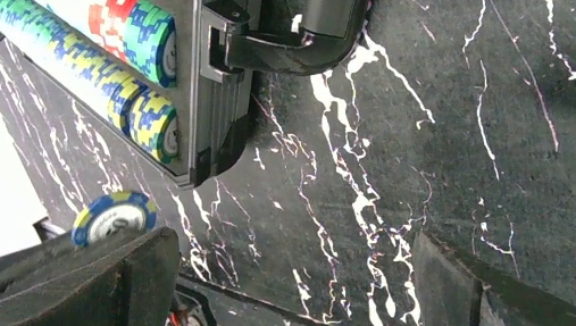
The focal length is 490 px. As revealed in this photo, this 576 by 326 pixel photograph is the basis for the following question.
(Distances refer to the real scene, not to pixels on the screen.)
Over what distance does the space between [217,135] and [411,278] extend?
13.9 centimetres

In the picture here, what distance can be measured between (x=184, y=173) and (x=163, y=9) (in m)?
0.098

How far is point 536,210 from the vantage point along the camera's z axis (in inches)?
8.20

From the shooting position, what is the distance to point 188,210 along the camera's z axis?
1.400 feet

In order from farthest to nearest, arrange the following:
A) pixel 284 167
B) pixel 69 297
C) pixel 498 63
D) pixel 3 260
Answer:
pixel 284 167 → pixel 3 260 → pixel 498 63 → pixel 69 297

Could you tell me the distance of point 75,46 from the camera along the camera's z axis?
30.9 centimetres

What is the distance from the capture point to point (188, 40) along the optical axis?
24.1 cm

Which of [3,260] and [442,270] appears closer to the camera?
[442,270]

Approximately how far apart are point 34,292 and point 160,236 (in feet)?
0.140

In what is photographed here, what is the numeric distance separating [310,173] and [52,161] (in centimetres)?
42.4

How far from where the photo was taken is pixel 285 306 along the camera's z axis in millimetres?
385

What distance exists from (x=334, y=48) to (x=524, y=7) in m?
0.082

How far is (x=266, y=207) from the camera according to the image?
346 mm

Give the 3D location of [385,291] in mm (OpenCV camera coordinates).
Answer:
(60, 79, 297)

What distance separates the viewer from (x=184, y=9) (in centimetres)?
23.3

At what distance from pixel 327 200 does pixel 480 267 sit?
0.195 m

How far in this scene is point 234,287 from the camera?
1.409 ft

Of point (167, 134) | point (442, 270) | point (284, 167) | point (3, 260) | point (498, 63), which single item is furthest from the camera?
point (284, 167)

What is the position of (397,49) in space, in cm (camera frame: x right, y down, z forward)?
(5.0, -5.2, 22.4)

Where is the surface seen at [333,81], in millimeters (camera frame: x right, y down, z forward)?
(24, -42, 258)

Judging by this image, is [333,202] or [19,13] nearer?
[333,202]

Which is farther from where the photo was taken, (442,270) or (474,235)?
(474,235)

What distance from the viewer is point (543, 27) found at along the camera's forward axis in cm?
17.8
